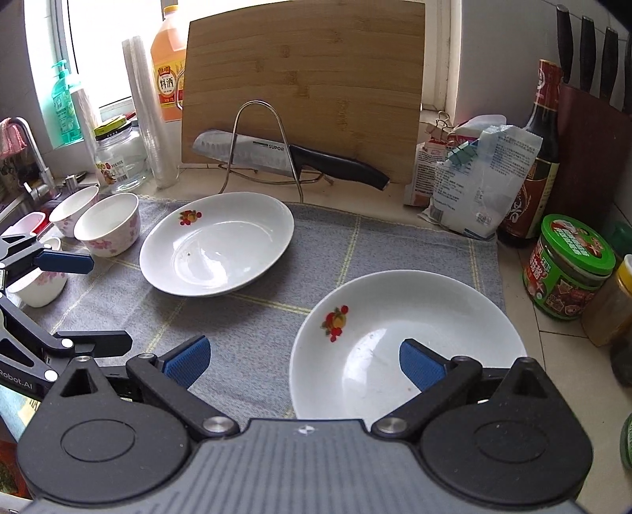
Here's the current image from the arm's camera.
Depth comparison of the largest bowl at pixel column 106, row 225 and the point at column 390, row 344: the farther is the largest bowl at pixel column 106, row 225.
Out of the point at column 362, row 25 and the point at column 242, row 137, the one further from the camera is the point at column 242, row 137.
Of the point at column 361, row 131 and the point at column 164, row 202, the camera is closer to the point at column 361, row 131.
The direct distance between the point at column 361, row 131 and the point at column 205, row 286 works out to 25.9 centimetres.
